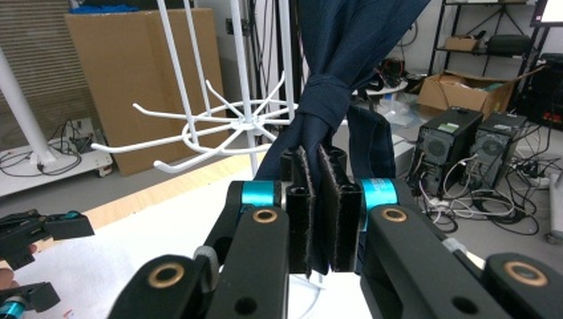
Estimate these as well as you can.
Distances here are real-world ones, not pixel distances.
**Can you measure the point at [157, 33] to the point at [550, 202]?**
7.3 feet.

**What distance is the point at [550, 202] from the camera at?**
4.5 feet.

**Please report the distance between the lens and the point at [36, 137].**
5.5 feet.

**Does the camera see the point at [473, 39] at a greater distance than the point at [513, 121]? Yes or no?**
Yes.

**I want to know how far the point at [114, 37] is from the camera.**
5.0 feet.

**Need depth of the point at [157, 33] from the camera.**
5.4 feet.

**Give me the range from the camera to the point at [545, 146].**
6.1 feet.

